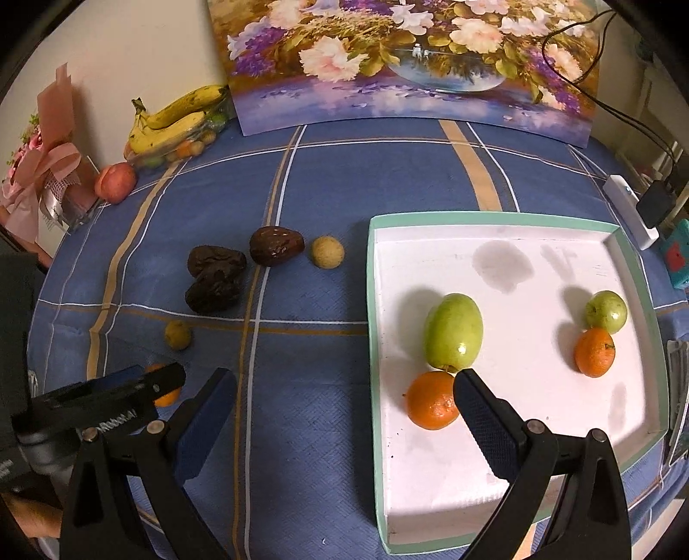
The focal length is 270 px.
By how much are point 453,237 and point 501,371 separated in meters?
0.114

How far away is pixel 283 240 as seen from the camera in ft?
0.659

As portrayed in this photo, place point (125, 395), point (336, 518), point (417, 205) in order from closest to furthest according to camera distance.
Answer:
1. point (125, 395)
2. point (336, 518)
3. point (417, 205)

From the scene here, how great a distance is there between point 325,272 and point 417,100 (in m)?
0.282

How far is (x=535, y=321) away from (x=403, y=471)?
0.483ft

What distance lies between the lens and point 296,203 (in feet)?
0.797

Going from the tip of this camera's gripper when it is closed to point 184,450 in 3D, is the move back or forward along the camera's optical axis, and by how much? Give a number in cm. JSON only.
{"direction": "back", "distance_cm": 7.1}

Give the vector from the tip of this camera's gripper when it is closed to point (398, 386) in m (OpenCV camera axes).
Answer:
(0.035, 0.023, 0.034)

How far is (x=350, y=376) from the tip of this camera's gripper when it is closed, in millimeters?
47

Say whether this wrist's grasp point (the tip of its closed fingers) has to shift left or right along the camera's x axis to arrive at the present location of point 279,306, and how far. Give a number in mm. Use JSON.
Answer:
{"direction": "left", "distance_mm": 50}

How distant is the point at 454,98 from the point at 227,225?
33.9 cm

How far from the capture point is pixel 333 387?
6.72 inches

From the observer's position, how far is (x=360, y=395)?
0.166 metres

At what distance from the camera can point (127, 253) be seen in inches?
10.14

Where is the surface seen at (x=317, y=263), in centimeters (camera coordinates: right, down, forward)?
(-2.0, -2.5, 20.2)

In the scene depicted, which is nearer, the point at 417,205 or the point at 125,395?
the point at 125,395

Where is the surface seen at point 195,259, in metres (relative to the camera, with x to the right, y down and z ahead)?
(-0.129, -0.032, 0.203)

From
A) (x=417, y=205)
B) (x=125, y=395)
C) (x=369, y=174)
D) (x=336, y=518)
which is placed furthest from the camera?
(x=369, y=174)

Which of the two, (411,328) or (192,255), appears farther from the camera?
(192,255)

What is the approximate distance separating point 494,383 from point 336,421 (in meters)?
0.111

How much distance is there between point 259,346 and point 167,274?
0.463 feet

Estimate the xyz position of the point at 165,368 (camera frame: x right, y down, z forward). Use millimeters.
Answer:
(-126, 52, 151)

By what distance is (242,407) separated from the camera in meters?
0.170

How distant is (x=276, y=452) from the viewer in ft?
0.507

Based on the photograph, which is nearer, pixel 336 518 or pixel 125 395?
pixel 125 395

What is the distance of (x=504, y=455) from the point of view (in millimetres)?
60

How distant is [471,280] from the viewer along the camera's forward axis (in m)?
0.188
